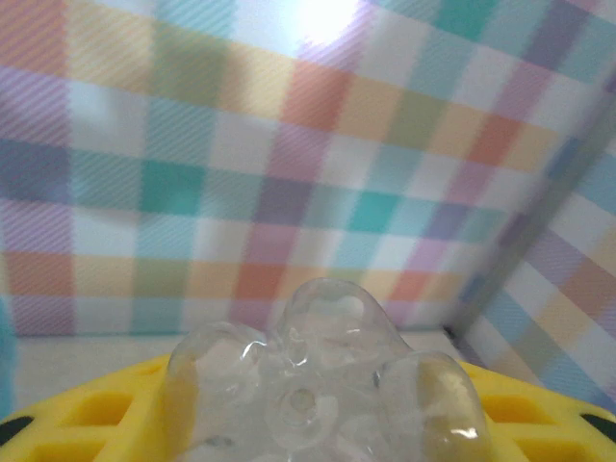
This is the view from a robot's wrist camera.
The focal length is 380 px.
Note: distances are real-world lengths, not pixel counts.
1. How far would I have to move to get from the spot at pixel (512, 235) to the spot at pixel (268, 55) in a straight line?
about 66.5 cm
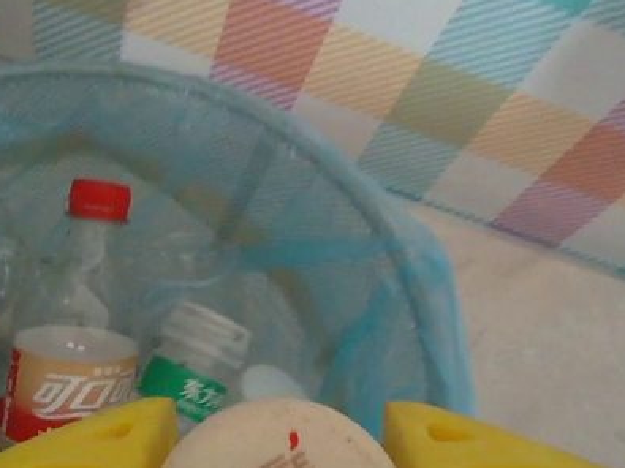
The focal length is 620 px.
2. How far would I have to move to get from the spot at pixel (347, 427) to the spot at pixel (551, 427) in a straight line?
about 58.2 cm
